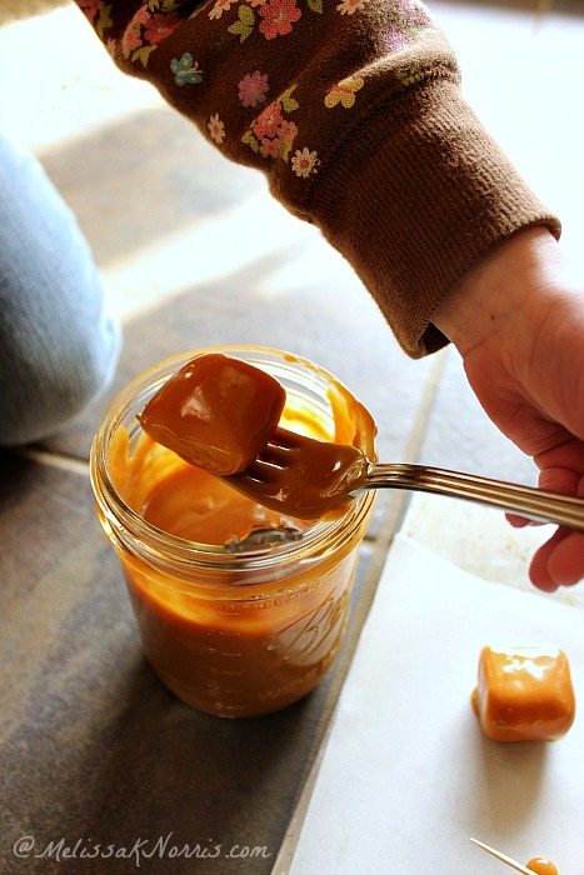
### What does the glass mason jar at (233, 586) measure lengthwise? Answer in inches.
approx. 4.9 inches

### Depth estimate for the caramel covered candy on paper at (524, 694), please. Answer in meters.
approx. 0.480 meters

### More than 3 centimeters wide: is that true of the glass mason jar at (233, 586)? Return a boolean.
true

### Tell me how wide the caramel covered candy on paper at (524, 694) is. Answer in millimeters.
approx. 33 millimeters

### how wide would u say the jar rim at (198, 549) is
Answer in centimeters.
approx. 8.5 centimeters

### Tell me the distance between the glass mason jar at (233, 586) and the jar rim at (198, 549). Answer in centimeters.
approx. 1.8 centimeters

